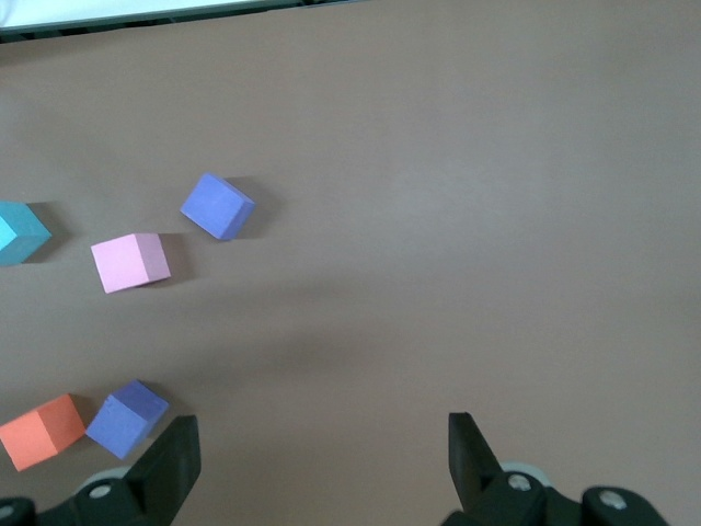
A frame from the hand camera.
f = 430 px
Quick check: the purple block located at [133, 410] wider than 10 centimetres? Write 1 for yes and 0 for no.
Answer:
0
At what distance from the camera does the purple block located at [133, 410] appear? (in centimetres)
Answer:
Roughly 53.6 centimetres.
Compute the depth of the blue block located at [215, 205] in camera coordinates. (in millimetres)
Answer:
Close to 511 millimetres.
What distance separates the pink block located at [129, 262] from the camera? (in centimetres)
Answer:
Depth: 51.8 centimetres.
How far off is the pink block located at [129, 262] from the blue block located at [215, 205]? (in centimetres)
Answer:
Close to 12.8 centimetres.
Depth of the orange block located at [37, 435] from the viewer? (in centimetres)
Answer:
It's about 53.1 centimetres away.
